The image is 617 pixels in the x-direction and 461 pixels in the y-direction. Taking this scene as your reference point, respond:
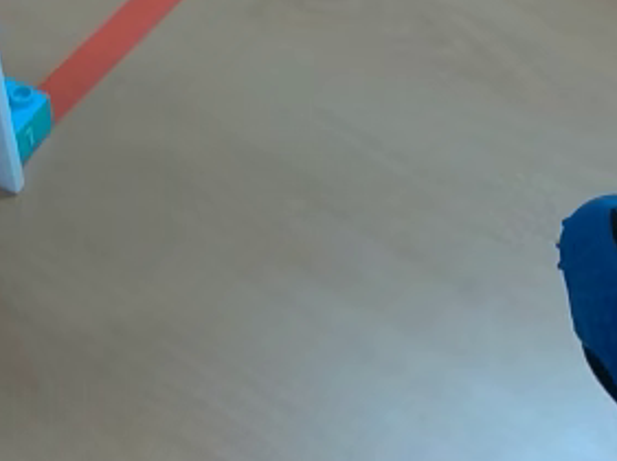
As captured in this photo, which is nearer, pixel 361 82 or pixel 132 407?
pixel 132 407

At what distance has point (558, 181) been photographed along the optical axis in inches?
15.20

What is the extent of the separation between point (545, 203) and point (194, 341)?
0.542 feet

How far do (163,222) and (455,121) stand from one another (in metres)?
0.14

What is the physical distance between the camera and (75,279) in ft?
1.08

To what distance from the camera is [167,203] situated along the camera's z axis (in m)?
0.35

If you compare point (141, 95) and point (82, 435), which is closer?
point (82, 435)

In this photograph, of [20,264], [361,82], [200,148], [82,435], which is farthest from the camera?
[361,82]

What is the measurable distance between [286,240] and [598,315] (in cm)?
25.3

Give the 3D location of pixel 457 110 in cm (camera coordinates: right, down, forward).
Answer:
(6.9, -5.6, 40.1)

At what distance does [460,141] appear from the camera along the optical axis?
39.1cm

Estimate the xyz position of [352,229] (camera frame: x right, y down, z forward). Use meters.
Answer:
(0.018, -0.001, 0.359)

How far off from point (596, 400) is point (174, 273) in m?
0.17

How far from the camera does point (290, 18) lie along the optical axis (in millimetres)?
418

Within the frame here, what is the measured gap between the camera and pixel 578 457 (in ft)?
1.04

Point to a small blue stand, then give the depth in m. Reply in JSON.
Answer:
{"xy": [27, 117], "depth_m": 0.346}

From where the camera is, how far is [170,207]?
13.90 inches

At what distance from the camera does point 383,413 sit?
1.045ft
